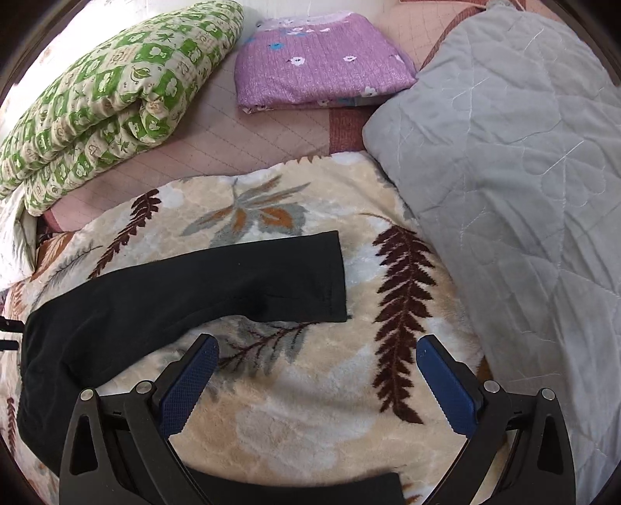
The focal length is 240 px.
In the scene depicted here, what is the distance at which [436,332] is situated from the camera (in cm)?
19.4

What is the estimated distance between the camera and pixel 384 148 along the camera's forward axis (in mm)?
275

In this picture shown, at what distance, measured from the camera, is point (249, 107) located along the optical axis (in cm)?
26.3

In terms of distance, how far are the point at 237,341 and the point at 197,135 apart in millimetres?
299

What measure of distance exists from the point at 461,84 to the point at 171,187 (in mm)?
423

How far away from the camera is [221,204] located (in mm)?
302

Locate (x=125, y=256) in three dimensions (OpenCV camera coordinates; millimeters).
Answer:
(-266, -15, 254)

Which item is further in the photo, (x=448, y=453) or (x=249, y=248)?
(x=249, y=248)

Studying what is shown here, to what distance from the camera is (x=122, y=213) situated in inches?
11.99

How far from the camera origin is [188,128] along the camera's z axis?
0.275 meters

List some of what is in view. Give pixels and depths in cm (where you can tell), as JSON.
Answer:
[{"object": "green checked quilt", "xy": [113, 97]}, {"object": "grey quilted cover", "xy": [523, 194]}, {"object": "purple folded cloth", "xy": [318, 70], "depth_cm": 24.2}]

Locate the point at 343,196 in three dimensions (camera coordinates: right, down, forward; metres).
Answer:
(0.033, -0.090, 0.294)

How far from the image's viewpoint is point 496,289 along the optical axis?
0.142 meters

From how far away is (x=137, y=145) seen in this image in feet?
0.737

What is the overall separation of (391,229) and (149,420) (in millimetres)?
261

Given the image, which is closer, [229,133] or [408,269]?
[408,269]

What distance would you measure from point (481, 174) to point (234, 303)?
243 mm

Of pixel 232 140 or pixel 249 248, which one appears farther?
pixel 232 140
